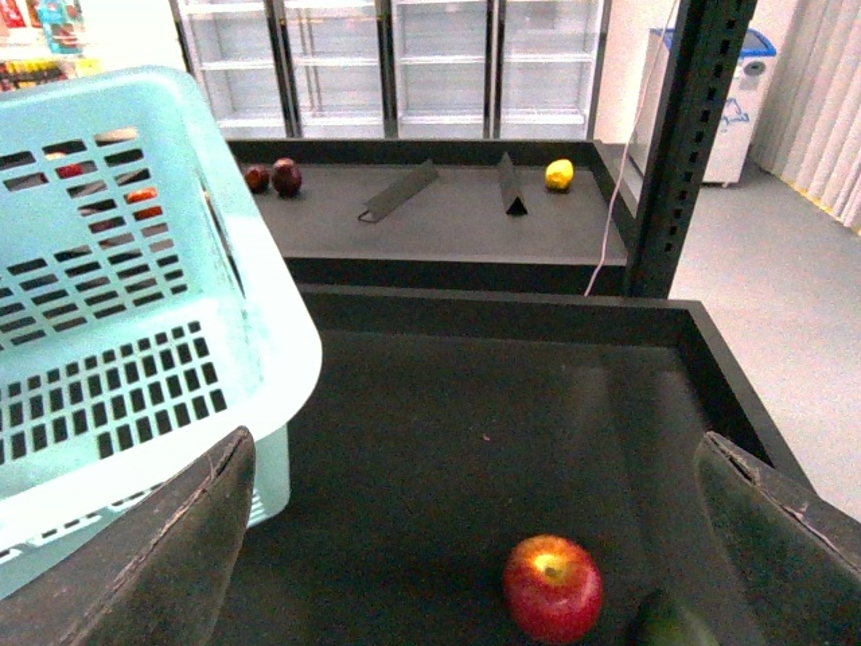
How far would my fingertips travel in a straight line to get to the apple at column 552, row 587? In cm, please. 38.7 centimeters in a straight line.
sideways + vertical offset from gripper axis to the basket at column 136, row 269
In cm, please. Move 24.1 centimeters left and 10.0 centimeters down.
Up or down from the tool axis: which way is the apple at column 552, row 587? It's down in the gripper's frame.
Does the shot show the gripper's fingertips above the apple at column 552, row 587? Yes.
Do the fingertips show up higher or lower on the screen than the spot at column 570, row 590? The fingertips are higher in the 2D image.
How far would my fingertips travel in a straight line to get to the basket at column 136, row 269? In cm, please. 40.6 centimeters in a straight line.
